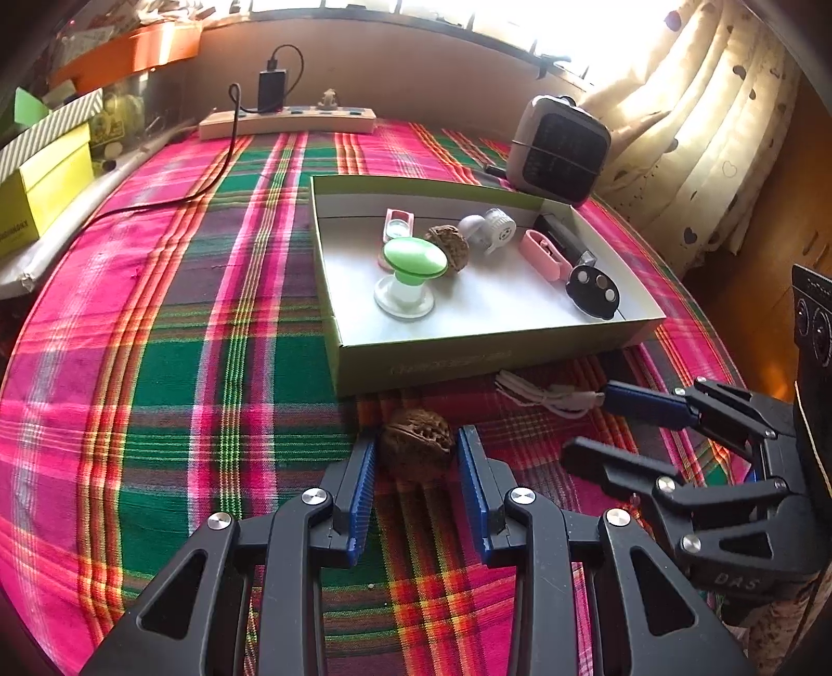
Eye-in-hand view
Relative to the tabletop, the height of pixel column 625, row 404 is 1 inch.
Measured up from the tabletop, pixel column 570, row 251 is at 1 inch.
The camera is 5 inches above the tabletop.
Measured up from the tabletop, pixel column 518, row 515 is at 2 inches.
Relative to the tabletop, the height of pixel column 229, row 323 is 0 inches.
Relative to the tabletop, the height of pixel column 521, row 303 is 0 inches.
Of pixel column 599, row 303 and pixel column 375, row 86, pixel column 375, row 86 is higher.
